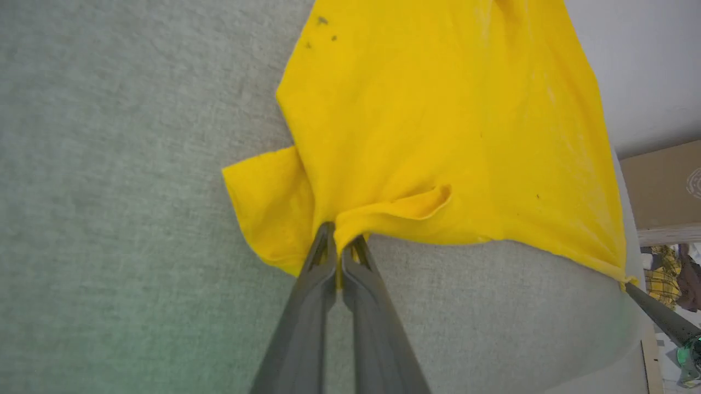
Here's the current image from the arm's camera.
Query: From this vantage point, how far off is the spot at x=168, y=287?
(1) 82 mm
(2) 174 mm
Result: (1)
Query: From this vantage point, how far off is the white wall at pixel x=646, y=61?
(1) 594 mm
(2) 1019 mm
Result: (1)
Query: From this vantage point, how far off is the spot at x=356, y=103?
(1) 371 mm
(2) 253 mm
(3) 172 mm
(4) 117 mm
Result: (4)
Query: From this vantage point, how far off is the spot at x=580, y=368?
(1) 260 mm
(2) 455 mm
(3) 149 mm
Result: (1)
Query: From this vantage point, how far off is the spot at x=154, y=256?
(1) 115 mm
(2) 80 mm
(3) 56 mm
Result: (2)
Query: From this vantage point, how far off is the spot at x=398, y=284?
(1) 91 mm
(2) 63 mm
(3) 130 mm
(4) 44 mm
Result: (3)
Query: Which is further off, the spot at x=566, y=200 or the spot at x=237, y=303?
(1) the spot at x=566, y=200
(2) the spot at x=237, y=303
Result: (1)
